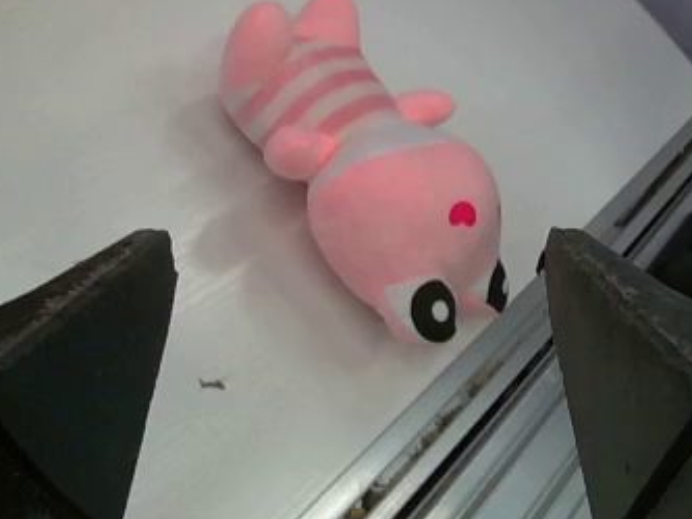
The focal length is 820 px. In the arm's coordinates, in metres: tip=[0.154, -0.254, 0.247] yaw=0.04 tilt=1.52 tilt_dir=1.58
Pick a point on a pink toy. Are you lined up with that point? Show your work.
Pink toy: pixel (406, 196)
Going straight down, the gripper lands at: (95, 506)
Error right in the picture ≈ 0.098 m
Error up in the picture ≈ 0.128 m
Picture right, in the arm's axes = (cos(yaw), sin(yaw)) = (cos(0.04), sin(0.04)) = (0.999, 0.040)
Picture up, in the arm's axes = (-sin(yaw), cos(yaw)) = (-0.040, 0.999)
Move = error right × picture right + error up × picture up = 0.098 × (0.999, 0.040) + 0.128 × (-0.040, 0.999) = (0.093, 0.132) m
Goal = tip + move = (0.154, -0.254) + (0.093, 0.132) = (0.247, -0.122) m
Length of the move = √(0.093² + 0.132²) = 0.161 m
Lined up (within 0.02 m)? 0.161 ≥ 0.02, so no
